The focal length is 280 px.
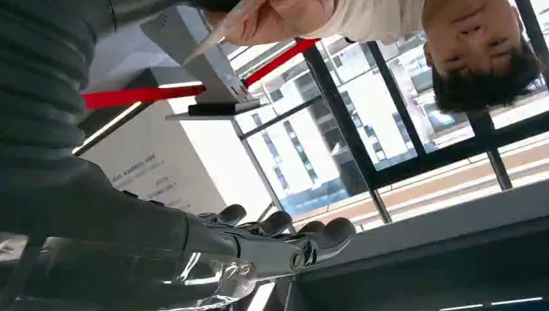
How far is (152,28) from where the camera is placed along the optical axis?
4.037 feet

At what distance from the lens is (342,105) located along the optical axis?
11.704 feet

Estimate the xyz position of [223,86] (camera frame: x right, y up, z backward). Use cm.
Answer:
(-21.6, 29.4, -119.5)

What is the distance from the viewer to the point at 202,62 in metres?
1.20

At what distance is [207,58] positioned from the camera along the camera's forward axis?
3.901 ft

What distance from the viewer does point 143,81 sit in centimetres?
337.7

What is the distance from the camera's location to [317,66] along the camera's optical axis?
11.700ft

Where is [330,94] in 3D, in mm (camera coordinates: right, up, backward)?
(715, 774, -3582)

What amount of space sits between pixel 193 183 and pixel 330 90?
2.02m

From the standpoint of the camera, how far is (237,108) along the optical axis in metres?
1.15

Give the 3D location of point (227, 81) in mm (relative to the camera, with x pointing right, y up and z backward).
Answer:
(-204, 325, -1240)

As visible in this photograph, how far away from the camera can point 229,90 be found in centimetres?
119.5

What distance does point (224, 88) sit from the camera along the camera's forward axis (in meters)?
1.20
